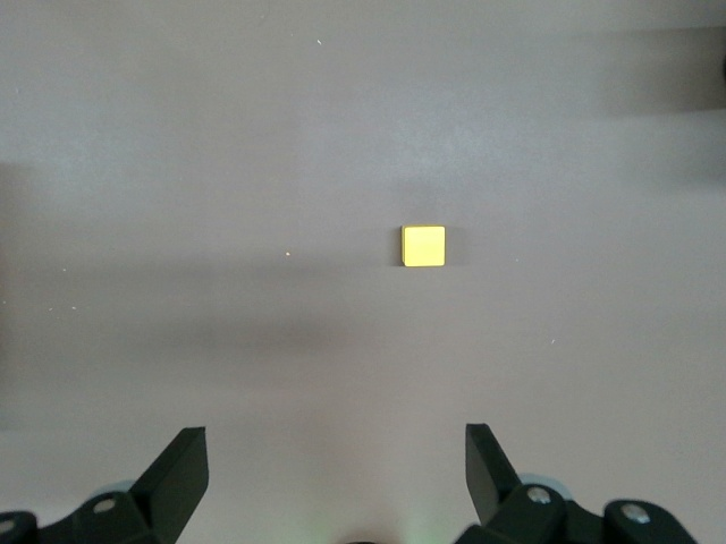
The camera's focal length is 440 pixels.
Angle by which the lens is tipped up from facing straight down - 10°
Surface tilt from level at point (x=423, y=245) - 2°
